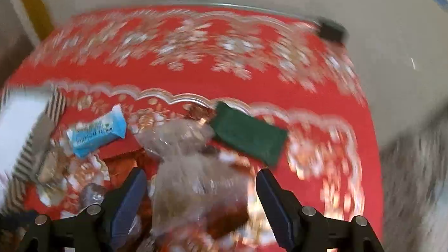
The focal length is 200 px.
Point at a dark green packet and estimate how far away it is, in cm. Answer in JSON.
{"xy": [249, 135], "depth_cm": 21.2}
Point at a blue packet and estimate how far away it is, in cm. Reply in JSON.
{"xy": [109, 126], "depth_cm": 21.4}
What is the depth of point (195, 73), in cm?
28.6
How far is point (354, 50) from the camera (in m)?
0.414
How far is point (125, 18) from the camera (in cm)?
42.6
